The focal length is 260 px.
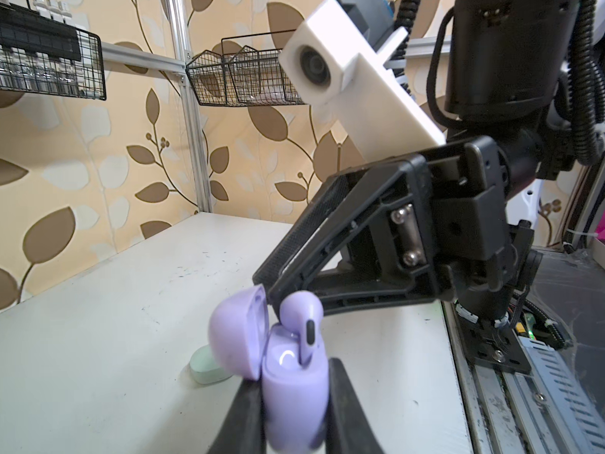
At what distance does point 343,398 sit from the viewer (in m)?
0.072

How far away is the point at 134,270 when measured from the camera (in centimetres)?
53.7

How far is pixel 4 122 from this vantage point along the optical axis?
426mm

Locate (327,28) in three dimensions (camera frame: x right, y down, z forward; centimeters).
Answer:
(1.1, -8.0, 11.1)

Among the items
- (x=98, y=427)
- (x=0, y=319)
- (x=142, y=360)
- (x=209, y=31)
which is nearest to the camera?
(x=98, y=427)

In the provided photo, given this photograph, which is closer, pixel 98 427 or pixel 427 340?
pixel 98 427

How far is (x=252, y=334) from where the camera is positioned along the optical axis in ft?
0.263

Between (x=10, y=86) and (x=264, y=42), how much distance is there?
53.4 cm

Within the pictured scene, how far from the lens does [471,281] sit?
12.4 cm

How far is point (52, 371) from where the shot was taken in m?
0.323

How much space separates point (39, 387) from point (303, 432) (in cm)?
42.6

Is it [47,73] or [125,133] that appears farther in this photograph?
[125,133]

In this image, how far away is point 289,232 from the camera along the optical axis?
13.6cm

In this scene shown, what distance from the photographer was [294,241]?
133mm

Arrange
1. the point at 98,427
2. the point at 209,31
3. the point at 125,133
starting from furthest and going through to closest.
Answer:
1. the point at 209,31
2. the point at 125,133
3. the point at 98,427

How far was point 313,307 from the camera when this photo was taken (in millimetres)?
92

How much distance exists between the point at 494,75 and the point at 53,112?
69.6cm

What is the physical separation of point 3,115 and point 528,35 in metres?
0.694

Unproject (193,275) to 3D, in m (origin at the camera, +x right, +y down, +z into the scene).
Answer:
(-0.225, 0.094, 0.518)

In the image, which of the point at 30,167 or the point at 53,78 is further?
the point at 30,167

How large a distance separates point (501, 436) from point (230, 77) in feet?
2.696

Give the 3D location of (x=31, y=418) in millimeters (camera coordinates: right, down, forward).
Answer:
(-299, 196, 272)

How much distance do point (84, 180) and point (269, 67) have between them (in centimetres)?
49.5
